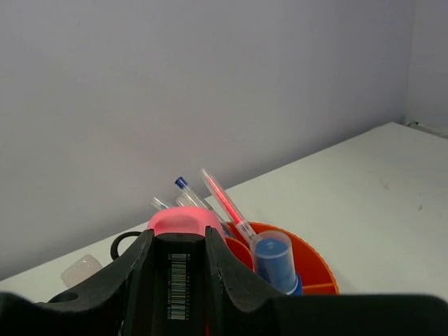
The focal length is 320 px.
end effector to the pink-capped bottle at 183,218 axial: 0.8 inches
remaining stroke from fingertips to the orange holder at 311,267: 0.6 inches
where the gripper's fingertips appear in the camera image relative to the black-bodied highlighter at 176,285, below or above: above
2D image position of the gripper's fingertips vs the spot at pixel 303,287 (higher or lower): higher
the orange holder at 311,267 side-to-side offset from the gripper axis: right 3.2 inches
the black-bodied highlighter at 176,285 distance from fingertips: 1.1 inches
